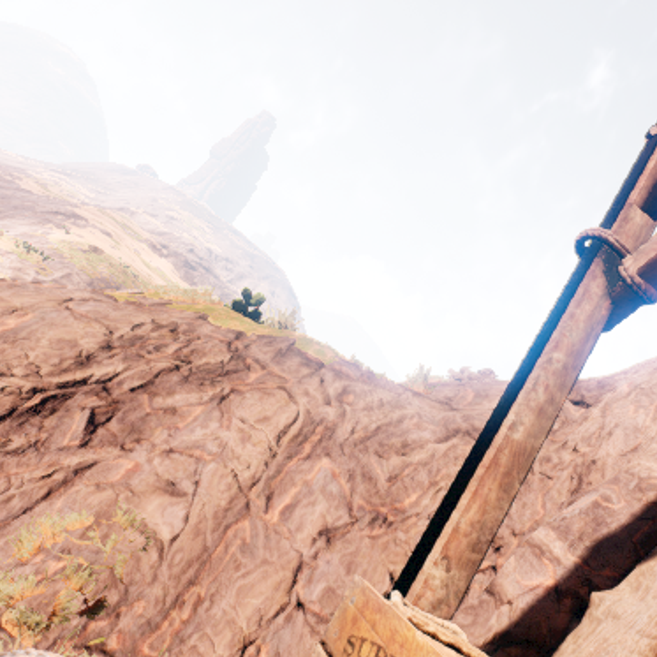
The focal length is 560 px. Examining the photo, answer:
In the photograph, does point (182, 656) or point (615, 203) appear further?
point (182, 656)

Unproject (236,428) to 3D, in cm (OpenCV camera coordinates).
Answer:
(-70, 77, 471)

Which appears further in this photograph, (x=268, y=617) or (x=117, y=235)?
(x=117, y=235)

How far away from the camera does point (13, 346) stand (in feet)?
14.8

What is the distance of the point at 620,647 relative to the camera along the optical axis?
2.73 m

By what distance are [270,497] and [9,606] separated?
1667 millimetres

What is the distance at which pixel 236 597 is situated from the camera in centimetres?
382

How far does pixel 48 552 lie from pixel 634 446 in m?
4.98

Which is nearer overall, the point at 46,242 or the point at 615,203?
the point at 615,203

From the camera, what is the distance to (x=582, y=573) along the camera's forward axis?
3.28 m

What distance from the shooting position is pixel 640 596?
2.88 metres

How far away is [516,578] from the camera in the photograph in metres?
3.52

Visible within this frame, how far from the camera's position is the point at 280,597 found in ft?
12.9

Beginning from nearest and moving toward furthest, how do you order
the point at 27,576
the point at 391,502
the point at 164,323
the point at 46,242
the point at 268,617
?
1. the point at 27,576
2. the point at 268,617
3. the point at 391,502
4. the point at 164,323
5. the point at 46,242

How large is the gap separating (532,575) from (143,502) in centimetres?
247

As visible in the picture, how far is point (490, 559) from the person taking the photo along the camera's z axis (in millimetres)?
4529

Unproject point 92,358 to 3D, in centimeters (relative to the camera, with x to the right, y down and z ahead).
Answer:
(-182, 20, 472)

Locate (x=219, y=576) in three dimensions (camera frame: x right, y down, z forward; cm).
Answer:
(-65, 152, 383)

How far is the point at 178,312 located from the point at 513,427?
4.04 metres

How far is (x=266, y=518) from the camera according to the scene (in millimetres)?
4252

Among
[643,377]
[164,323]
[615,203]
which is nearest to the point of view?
[615,203]

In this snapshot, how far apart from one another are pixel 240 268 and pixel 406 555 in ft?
244

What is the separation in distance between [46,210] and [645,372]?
166 ft
